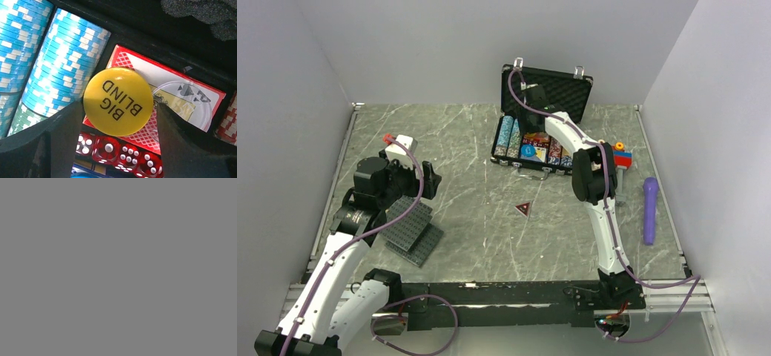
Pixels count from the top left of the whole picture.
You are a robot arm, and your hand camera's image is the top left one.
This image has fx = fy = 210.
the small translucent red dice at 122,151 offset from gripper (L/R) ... 0.3 cm right
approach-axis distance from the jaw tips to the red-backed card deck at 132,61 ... 2.9 cm
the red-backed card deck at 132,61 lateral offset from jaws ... 1.0 cm right
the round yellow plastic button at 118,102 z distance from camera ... 15.2 cm
